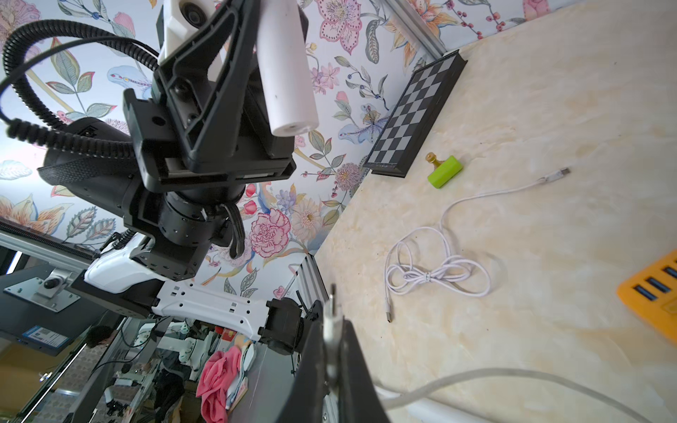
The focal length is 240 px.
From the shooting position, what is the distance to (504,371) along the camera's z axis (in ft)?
0.840

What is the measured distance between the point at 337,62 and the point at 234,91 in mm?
677

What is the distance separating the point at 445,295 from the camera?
350 millimetres

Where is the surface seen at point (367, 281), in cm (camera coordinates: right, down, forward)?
(7.9, 15.8, 50.8)

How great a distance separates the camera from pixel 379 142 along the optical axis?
0.686 metres

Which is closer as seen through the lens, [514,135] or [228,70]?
[228,70]

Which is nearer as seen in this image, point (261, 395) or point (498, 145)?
point (498, 145)

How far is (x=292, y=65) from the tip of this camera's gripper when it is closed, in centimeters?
10.8

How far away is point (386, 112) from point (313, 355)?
789mm

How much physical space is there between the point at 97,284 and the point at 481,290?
1.649 feet

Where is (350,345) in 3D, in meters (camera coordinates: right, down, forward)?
(0.007, 0.045, 0.080)

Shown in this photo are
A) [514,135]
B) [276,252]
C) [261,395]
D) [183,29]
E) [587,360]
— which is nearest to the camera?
[183,29]

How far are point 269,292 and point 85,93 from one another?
701 mm

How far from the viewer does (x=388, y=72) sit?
2.424 ft

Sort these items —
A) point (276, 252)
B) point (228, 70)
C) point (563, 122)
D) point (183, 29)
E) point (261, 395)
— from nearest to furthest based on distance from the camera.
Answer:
1. point (228, 70)
2. point (183, 29)
3. point (563, 122)
4. point (261, 395)
5. point (276, 252)

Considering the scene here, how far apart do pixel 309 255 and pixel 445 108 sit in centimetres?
57.8

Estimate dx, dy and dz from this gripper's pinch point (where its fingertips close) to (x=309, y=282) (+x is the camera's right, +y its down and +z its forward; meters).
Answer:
(-0.065, 0.173, 0.622)

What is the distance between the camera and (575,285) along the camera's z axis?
0.242m

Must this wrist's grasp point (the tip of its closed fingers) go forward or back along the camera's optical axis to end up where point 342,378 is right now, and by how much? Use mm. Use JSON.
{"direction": "back", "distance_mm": 25}

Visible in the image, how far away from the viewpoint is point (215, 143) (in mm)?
116

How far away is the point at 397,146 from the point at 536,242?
0.363 meters

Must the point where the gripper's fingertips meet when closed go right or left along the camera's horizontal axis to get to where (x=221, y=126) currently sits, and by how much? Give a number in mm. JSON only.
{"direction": "left", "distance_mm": 52}

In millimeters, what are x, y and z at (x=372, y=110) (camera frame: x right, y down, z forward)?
(135, -276, 758)

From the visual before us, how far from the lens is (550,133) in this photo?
33.4 cm

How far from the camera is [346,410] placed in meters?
0.061

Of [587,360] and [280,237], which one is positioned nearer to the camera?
[587,360]

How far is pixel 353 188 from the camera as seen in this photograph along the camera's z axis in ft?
2.667
